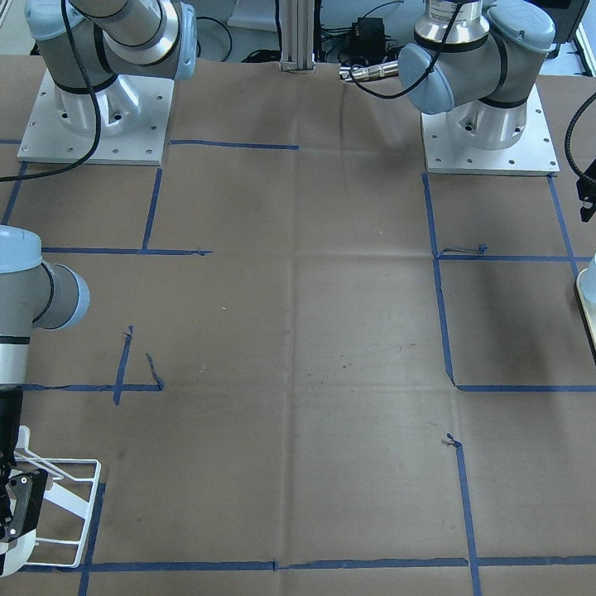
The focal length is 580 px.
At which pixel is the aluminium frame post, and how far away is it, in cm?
(296, 16), 109.0 cm
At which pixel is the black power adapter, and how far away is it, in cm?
(367, 32), 227.1 cm
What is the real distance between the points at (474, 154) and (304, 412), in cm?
59.5
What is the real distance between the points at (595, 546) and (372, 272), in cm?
50.8
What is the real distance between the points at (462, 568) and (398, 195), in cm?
61.8
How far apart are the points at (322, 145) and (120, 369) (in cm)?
55.2
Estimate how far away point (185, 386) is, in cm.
85.0
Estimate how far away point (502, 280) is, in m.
0.97
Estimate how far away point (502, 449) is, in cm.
82.6
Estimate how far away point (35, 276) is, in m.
0.57
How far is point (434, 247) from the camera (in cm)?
99.3
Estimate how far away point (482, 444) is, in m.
0.83
